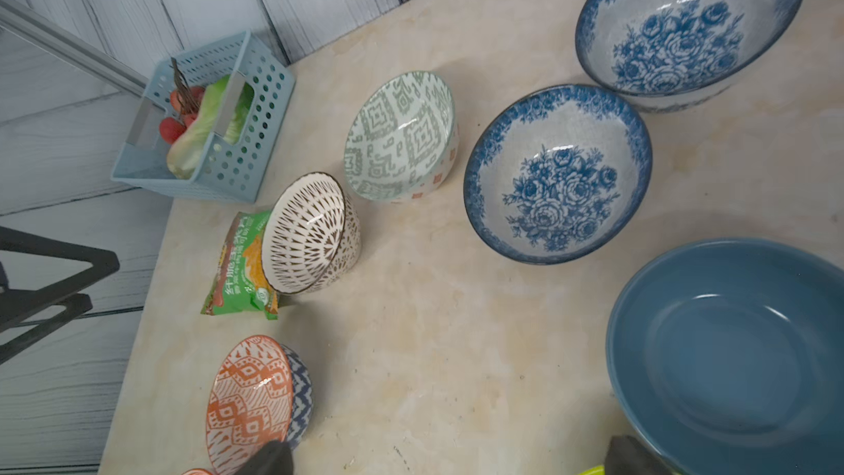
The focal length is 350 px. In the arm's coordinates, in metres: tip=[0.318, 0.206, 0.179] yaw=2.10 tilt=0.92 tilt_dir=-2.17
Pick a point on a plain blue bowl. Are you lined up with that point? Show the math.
Plain blue bowl: pixel (758, 374)
Going straight down, the gripper lands at: (566, 401)
Error right in the picture ≈ 0.103 m
Error up in the picture ≈ 0.017 m
Picture right, in the arm's axes = (cos(yaw), sin(yaw)) = (cos(2.10), sin(2.10)) = (-0.505, 0.863)
Picture up, in the arm's axes = (-sin(yaw), cos(yaw)) = (-0.863, -0.505)
Move = error right × picture right + error up × picture up = 0.103 × (-0.505, 0.863) + 0.017 × (-0.863, -0.505) = (-0.067, 0.080) m
Goal = tip + move = (0.318, 0.206) + (-0.067, 0.080) = (0.251, 0.286) m
Length of the move = √((-0.067)² + 0.080²) = 0.104 m
Lined up (within 0.02 m)? 0.104 ≥ 0.02, so no
